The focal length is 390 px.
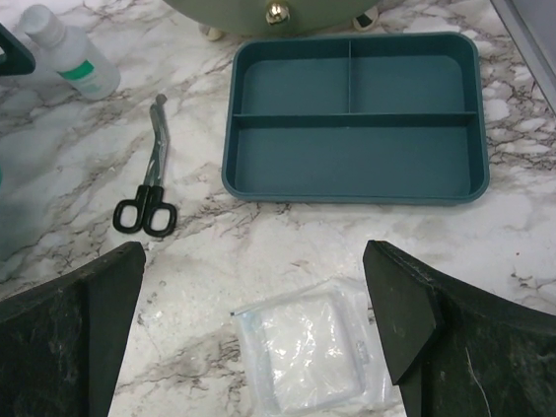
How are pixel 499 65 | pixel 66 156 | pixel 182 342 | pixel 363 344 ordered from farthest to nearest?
1. pixel 66 156
2. pixel 499 65
3. pixel 182 342
4. pixel 363 344

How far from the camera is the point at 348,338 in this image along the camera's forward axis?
30.3cm

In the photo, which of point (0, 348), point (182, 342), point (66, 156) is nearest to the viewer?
point (0, 348)

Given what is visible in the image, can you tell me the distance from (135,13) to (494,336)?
1.567ft

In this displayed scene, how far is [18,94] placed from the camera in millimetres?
421

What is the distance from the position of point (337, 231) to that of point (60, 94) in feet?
1.085

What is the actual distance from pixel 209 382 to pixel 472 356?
0.286m

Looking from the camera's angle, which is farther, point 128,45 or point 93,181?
point 128,45

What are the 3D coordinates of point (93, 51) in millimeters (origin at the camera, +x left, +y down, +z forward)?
(175, -149, 359)

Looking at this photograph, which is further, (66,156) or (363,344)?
(66,156)

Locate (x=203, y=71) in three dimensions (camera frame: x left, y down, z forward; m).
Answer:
(0.077, -0.141, 0.395)

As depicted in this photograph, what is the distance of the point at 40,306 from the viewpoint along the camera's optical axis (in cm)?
8.5

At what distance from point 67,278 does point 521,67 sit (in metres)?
0.400

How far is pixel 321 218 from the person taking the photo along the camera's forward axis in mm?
341

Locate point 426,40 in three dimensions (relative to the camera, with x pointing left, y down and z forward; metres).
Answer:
(-0.134, -0.152, 0.349)

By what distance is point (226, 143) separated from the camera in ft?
1.116

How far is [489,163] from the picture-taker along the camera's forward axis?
0.333 meters

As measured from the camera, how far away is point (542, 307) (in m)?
0.300

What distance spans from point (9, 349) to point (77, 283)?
3.0cm

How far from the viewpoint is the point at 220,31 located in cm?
39.3

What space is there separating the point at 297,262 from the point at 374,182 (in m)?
0.096

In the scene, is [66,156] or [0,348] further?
[66,156]

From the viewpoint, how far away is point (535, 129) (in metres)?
0.335
